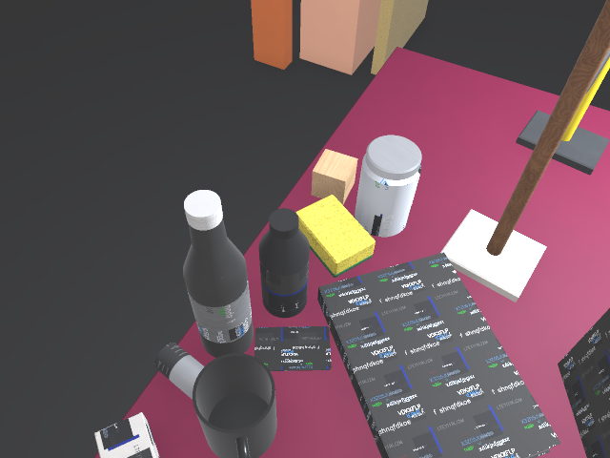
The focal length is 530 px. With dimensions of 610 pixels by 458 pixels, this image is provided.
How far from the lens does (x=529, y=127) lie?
0.83 metres

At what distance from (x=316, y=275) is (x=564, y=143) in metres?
0.45

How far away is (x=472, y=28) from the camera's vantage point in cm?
224.1

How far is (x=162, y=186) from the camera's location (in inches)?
64.52

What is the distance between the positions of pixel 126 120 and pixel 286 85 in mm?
584

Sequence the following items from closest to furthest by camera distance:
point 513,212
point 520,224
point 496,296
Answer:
point 513,212 < point 496,296 < point 520,224

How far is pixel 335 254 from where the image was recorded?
2.131ft

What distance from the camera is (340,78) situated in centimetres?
200.1

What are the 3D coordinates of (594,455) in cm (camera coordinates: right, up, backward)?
(28.6, -22.4, -52.7)

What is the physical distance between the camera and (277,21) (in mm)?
1878

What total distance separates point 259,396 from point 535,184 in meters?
0.37

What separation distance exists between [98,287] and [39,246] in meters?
0.23

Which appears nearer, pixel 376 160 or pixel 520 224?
pixel 376 160

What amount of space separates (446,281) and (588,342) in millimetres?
161

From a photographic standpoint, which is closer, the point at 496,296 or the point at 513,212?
the point at 513,212

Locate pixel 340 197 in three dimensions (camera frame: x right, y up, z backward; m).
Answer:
(0.049, 0.043, -0.735)

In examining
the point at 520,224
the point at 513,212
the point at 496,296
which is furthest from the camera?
the point at 520,224

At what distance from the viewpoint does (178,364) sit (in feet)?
1.83

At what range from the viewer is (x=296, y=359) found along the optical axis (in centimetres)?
59.9

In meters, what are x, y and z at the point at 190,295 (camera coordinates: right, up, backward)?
(-0.111, -0.064, -0.514)

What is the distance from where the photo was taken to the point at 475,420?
0.53 m

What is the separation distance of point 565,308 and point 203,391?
0.44 m
